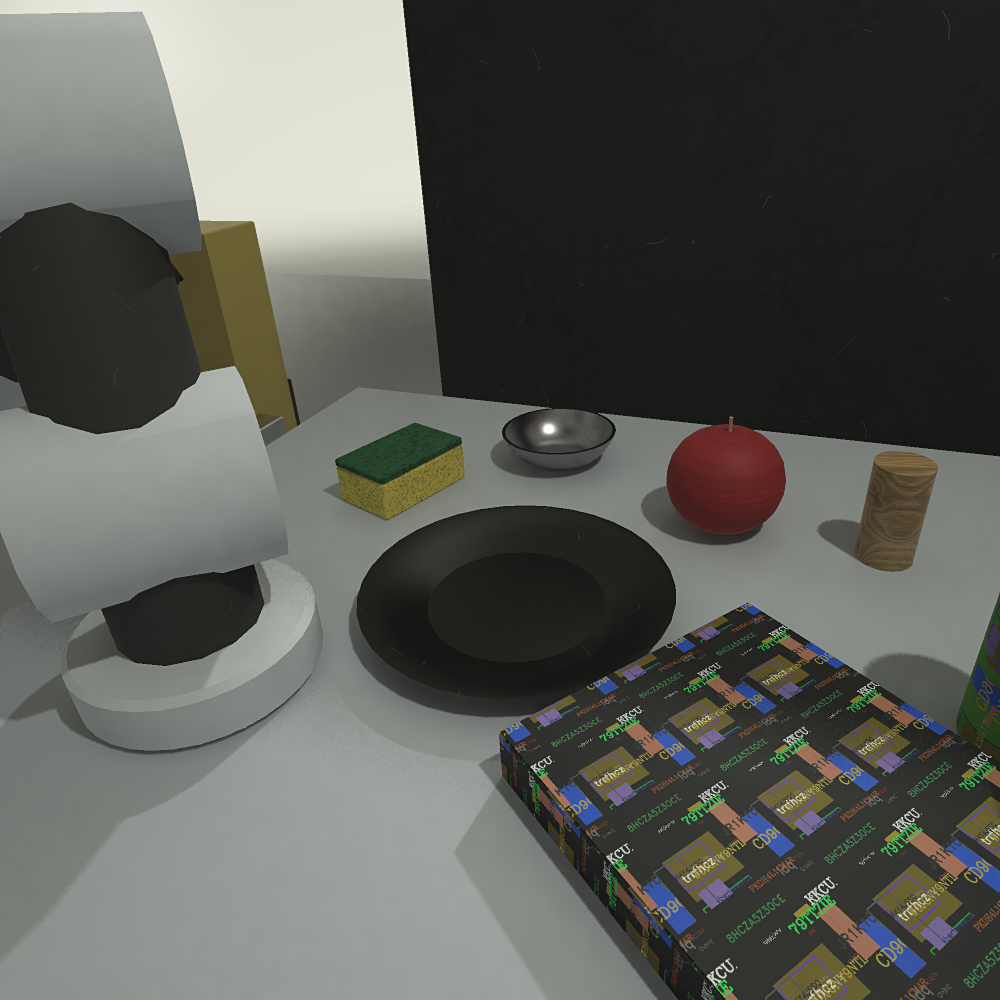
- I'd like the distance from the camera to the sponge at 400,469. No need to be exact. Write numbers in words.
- Five hundred sixty millimetres.
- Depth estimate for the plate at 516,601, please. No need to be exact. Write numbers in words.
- Four hundred sixty-two millimetres.
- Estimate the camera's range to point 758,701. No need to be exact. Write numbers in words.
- Three hundred forty-three millimetres.
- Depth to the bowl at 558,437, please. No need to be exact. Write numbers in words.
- Six hundred sixty-six millimetres.
